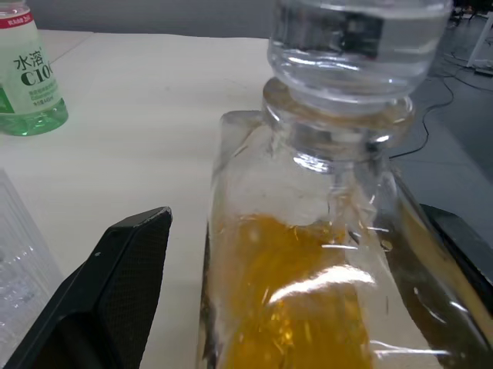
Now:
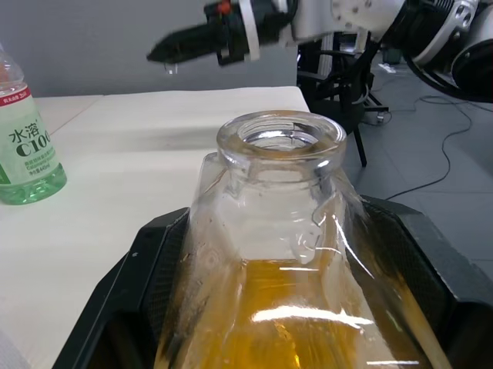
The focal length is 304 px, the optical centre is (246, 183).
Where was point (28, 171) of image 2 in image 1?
[33, 102]
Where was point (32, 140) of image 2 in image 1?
[37, 69]
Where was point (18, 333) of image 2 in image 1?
[46, 247]
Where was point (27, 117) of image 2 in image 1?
[31, 43]
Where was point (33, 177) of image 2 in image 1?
[37, 109]
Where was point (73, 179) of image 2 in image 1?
[73, 116]
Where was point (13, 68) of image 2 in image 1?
out of view
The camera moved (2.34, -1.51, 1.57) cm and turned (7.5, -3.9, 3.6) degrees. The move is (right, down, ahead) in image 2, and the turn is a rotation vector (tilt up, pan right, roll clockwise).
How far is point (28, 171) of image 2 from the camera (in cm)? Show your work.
Same point in image 1: (33, 102)
Lens distortion: small
With the camera's turn undone = (33, 102) rotated by (-7.5, 3.9, -3.6) degrees = (64, 158)
Shift in x = 64 - 28 = 36 px
Pixels from centre = 64 - 246 = -182 px
Depth = (focal length * move right - pixels from centre * move ahead) / shift = (304 * 2.34 - (-182) * 1.57) / 36 = (711.36 - (-285.74)) / 36 = 997.1 / 36 = 27.7 cm
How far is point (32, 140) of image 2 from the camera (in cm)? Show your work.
Same point in image 1: (37, 69)
Lens distortion: small
With the camera's turn undone = (37, 69) rotated by (-7.5, 3.9, -3.6) degrees = (68, 128)
Shift in x = 68 - 32 = 36 px
Pixels from centre = 68 - 246 = -178 px
Depth = (focal length * move right - pixels from centre * move ahead) / shift = (304 * 2.34 - (-178) * 1.57) / 36 = (711.36 - (-279.46)) / 36 = 990.82 / 36 = 27.5 cm
